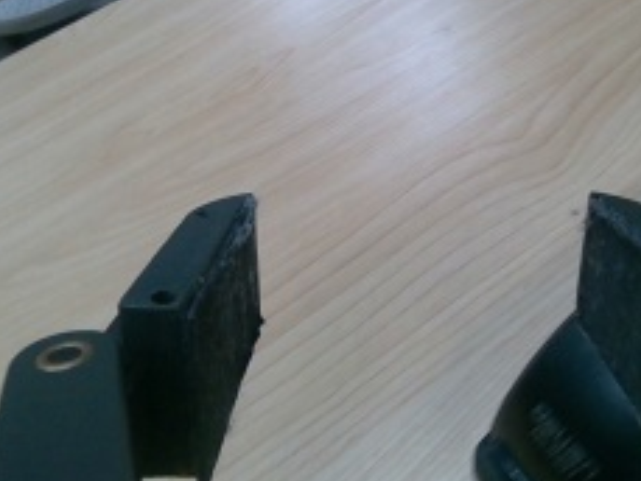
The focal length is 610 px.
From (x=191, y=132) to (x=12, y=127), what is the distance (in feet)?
0.454

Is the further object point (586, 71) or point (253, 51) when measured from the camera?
point (253, 51)

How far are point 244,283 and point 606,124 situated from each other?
23.3 cm

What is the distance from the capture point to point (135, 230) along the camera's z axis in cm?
31.1

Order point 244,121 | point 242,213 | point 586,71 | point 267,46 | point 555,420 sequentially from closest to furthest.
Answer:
point 242,213 → point 555,420 → point 586,71 → point 244,121 → point 267,46

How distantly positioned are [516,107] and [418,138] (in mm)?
50

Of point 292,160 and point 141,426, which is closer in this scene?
point 141,426

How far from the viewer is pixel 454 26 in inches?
13.58

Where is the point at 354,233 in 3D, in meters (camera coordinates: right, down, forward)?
(0.015, -0.003, 0.271)

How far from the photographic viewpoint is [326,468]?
0.212 meters

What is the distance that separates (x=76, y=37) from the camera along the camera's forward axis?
45.9 cm

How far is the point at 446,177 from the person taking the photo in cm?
27.6

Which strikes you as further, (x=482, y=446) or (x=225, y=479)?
(x=225, y=479)

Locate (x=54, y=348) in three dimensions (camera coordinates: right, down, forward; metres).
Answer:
(-0.030, 0.012, 0.071)

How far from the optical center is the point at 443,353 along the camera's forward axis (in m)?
0.225

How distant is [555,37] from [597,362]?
0.228m

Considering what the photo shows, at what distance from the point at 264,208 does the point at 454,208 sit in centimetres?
9.2

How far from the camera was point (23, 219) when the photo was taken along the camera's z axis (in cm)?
34.1

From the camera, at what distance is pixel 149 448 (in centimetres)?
7.8

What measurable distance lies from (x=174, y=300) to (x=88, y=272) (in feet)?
0.810

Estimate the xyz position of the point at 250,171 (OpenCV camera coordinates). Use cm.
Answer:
(-3.5, -3.6, 31.5)

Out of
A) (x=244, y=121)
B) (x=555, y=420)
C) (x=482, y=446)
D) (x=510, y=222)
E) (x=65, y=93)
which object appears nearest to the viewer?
(x=555, y=420)

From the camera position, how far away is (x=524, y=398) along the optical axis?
0.158m
